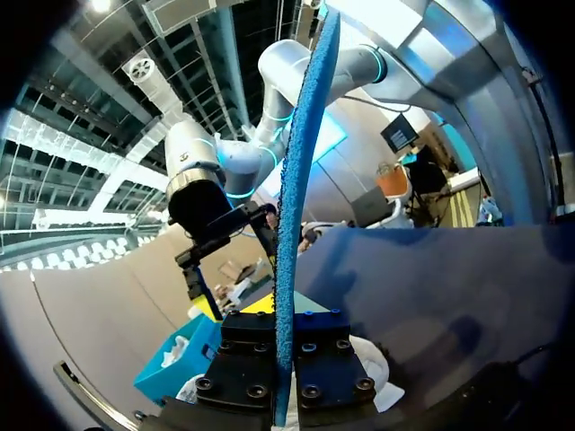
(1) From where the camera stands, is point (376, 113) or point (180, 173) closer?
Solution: Point (180, 173)
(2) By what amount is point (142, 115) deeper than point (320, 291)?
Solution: Roughly 2.76 metres
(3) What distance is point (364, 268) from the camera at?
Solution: Roughly 0.46 metres
